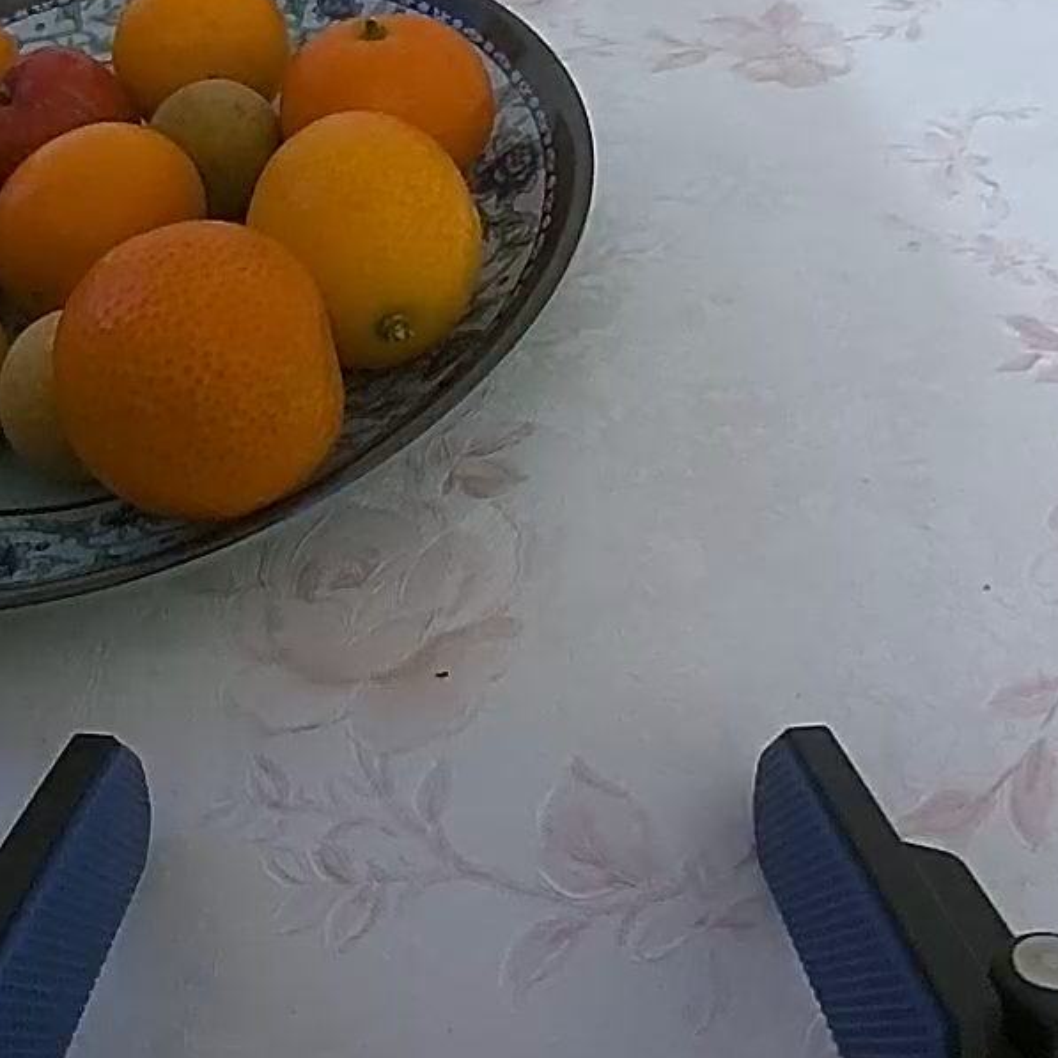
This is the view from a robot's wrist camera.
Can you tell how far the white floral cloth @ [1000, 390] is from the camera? 15.6 centimetres.
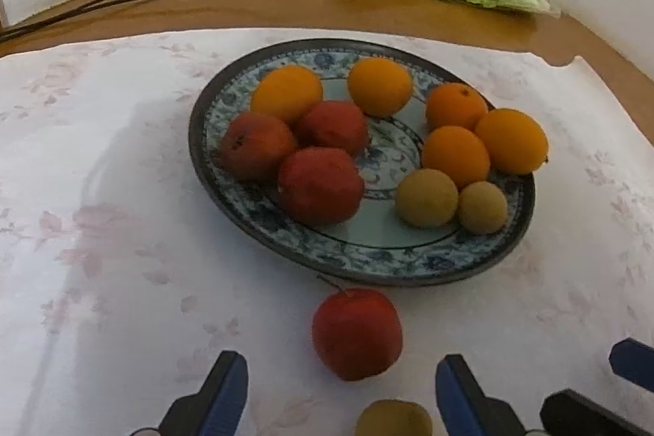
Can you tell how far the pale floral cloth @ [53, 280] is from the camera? 13.9 centimetres.
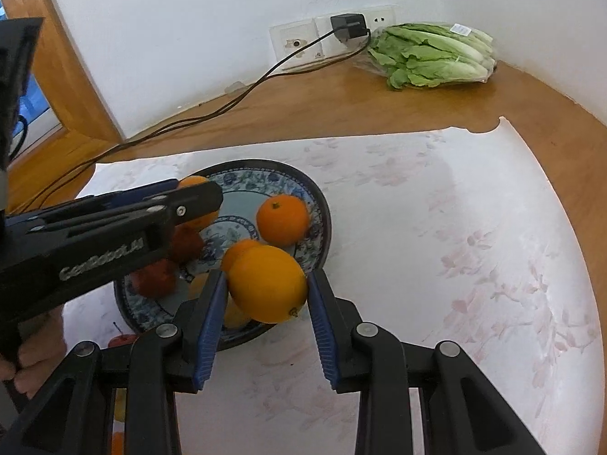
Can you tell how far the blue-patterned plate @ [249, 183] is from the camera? 25.0 centimetres.
